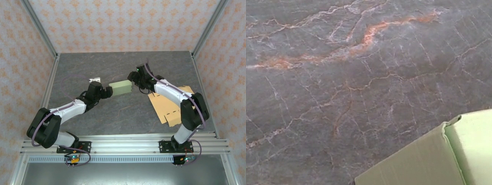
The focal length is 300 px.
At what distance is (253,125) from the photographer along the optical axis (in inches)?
7.08

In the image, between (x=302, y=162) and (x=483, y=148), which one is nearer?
(x=483, y=148)

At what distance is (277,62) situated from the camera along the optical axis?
20.6cm

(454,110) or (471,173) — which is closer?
(471,173)

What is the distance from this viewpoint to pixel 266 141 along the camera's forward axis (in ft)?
0.584

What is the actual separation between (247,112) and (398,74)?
0.380ft

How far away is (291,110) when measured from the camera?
19.3cm

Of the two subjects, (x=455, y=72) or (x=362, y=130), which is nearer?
(x=362, y=130)

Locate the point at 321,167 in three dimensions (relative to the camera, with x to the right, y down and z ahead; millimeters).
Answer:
(-30, 47, 183)

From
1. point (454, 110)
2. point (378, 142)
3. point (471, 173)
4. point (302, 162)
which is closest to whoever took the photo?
point (471, 173)

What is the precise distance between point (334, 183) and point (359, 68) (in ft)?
0.288

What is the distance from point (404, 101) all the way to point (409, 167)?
102mm

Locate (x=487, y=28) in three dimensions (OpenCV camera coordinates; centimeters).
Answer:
(11.3, -6.0, 29.8)

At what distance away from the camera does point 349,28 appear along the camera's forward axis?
241mm

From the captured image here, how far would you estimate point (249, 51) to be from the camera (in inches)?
7.95

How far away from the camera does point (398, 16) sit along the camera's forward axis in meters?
0.265

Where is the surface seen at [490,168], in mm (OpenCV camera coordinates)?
(42, 27, 104)

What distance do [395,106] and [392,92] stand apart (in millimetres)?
11

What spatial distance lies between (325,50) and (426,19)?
10.3cm

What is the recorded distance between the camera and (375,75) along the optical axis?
228 mm

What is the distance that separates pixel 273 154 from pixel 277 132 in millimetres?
14

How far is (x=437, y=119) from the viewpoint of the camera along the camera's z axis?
230 millimetres

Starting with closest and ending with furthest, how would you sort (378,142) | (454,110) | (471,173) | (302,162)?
(471,173) → (302,162) → (378,142) → (454,110)
